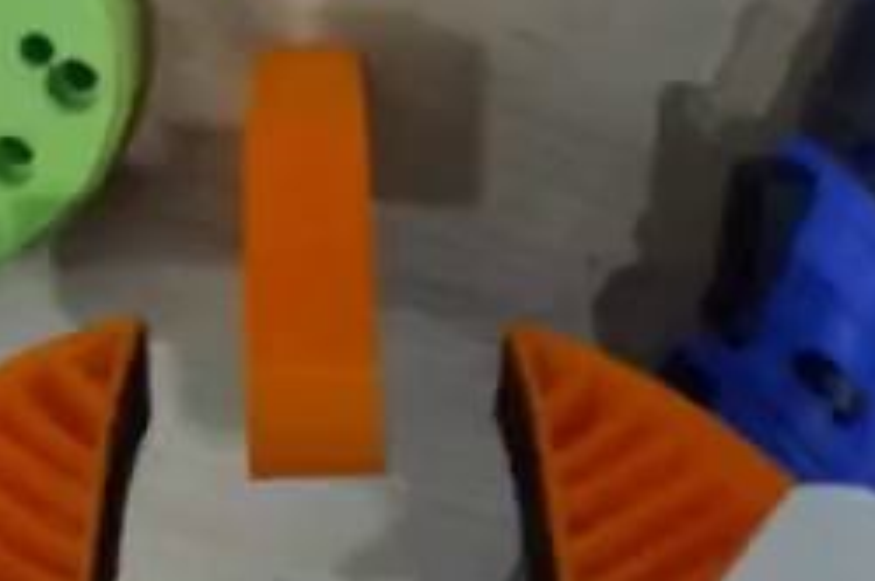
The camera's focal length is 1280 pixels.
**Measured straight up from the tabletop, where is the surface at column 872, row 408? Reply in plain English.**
It's 4.0 centimetres up.

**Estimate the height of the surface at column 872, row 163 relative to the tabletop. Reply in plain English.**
It's 3.3 centimetres up.

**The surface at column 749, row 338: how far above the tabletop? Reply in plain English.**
It's 3.0 centimetres up.

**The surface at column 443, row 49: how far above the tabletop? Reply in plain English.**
It's 0.0 centimetres up.

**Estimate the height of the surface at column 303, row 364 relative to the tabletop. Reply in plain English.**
It's 8.4 centimetres up.

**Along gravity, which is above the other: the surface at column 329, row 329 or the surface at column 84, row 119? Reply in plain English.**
It's the surface at column 329, row 329.

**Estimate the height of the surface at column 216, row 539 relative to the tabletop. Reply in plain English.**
Its height is 0.0 centimetres.

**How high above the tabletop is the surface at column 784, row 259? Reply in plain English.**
Its height is 3.0 centimetres.

